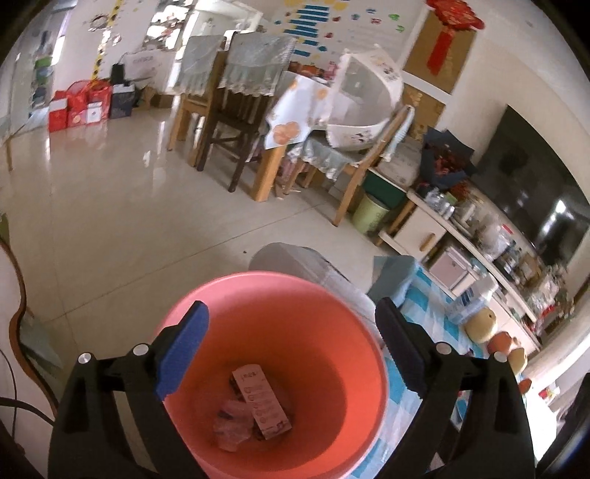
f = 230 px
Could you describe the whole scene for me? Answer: This is a tilted view of a home's living and dining area with a shiny pale tiled floor, chairs around a cloth-covered table, and a cluttered cabinet below a wall-mounted TV. Red bags and boxes sit on the floor in the back, and a red decoration hangs on the wall. In front, the two dark gripper fingers are open over a pinkish-orange tub holding a printed packet and some crumpled clear plastic.
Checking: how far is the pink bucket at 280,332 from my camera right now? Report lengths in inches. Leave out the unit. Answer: 10.4
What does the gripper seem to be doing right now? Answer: It seems to be picking up or dropping off something at a round plastic container that has a few small items inside.
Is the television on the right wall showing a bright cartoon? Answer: No, the television's screen is dark, with only some light reflecting off it.
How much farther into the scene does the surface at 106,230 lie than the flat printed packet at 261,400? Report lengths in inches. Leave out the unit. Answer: 18.2
